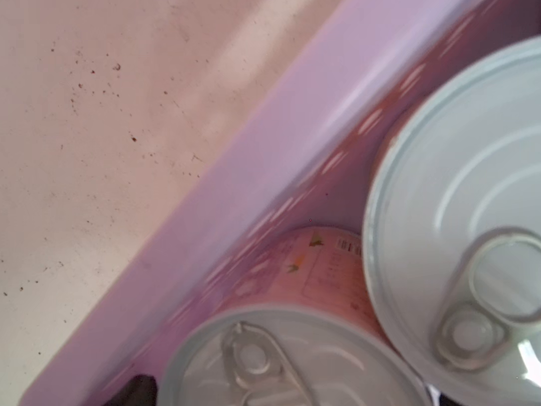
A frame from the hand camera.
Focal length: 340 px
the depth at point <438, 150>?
about 6.6 centimetres

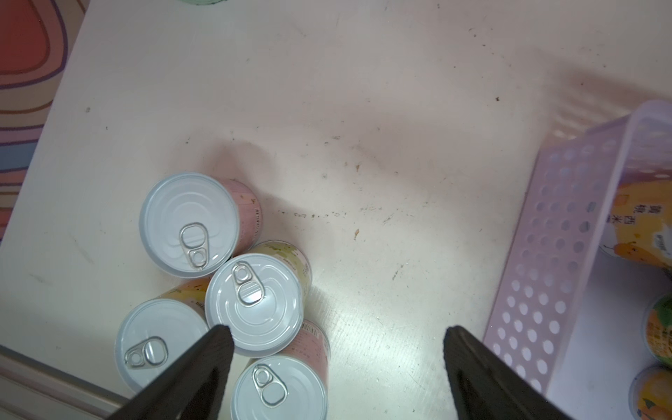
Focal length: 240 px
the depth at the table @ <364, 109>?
about 23.8 centimetres

